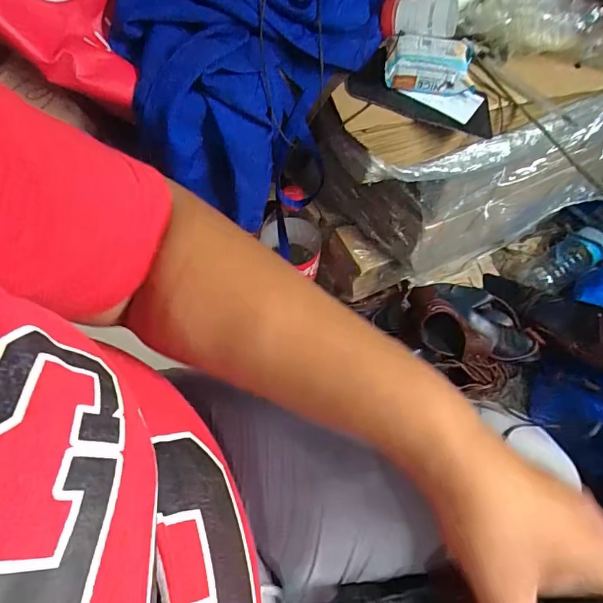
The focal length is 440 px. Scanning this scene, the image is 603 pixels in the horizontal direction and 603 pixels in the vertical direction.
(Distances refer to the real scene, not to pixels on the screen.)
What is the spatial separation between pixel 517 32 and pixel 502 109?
0.08 metres

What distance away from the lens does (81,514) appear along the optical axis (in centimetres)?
12.5

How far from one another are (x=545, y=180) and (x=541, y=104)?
16.6 centimetres

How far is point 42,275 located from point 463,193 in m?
0.45

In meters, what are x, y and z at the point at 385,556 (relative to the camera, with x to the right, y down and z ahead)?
(0.054, 0.163, 0.284)

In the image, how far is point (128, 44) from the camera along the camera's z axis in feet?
1.29

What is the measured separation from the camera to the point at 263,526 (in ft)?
0.95

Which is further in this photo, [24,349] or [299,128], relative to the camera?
[299,128]

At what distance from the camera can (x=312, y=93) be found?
438mm

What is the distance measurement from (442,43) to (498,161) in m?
0.13

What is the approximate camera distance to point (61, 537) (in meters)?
0.12

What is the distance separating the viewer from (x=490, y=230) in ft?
2.16

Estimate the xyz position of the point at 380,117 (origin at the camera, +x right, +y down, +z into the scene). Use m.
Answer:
(0.078, -0.181, 0.434)

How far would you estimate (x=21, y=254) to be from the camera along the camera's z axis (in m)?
0.17

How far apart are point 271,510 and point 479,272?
2.435 feet

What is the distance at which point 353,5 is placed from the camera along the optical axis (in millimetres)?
427

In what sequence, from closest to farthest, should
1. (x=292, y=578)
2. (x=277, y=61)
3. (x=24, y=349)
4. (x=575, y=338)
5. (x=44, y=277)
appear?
(x=24, y=349) < (x=44, y=277) < (x=292, y=578) < (x=277, y=61) < (x=575, y=338)

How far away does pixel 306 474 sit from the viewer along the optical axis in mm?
296

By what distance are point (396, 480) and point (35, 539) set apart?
0.22m

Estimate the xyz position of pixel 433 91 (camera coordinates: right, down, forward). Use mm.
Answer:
(132, -209, 440)

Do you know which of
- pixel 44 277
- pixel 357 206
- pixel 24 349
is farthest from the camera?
pixel 357 206

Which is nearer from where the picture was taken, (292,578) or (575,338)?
(292,578)

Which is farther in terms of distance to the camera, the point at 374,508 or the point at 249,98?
the point at 249,98
